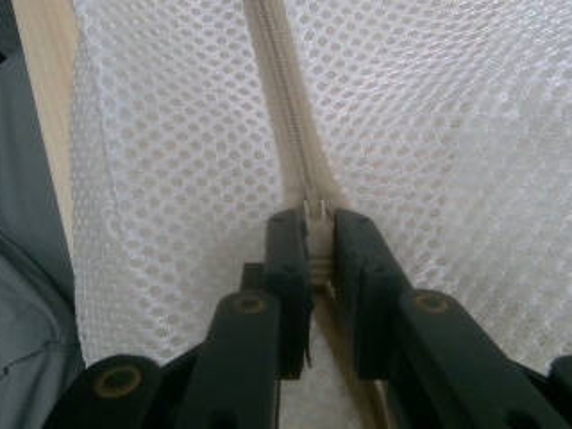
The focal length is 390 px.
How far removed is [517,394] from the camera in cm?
4.9

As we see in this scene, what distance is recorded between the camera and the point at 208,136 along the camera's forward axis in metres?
0.09

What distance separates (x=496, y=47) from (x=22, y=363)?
0.760 ft

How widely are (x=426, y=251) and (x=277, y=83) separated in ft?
0.18

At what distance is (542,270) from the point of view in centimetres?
11.0

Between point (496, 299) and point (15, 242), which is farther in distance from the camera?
point (15, 242)

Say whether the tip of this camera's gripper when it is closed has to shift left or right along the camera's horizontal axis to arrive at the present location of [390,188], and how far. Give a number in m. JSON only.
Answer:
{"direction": "right", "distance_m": 0.019}

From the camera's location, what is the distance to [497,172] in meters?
0.11

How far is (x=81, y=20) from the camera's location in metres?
0.10

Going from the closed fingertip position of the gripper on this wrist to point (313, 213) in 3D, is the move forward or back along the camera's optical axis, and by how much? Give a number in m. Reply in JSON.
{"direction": "back", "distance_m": 0.020}

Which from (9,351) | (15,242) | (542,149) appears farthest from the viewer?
(15,242)

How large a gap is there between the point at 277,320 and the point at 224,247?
34 mm

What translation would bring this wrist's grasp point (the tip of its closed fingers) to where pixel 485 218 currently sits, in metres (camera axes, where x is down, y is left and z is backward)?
(-0.005, -0.052, -0.003)

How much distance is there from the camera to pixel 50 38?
0.462ft

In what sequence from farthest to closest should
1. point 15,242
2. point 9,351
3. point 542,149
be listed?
point 15,242, point 9,351, point 542,149

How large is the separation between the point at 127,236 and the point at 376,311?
2.21 inches

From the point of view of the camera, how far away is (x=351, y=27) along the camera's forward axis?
0.339 feet

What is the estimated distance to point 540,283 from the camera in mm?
110

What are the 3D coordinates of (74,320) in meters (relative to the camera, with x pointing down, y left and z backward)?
(0.053, 0.106, -0.192)

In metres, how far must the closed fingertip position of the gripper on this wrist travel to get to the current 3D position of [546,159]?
0.07

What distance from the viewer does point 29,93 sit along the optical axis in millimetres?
208

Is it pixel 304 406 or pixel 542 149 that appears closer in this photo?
pixel 304 406

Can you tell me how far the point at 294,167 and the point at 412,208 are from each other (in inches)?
1.20

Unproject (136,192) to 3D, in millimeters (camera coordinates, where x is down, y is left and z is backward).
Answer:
(-5, 34, -89)

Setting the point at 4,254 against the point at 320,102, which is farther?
the point at 4,254

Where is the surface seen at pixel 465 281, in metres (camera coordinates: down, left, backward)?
(0.017, -0.045, -0.098)

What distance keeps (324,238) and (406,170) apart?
27 mm
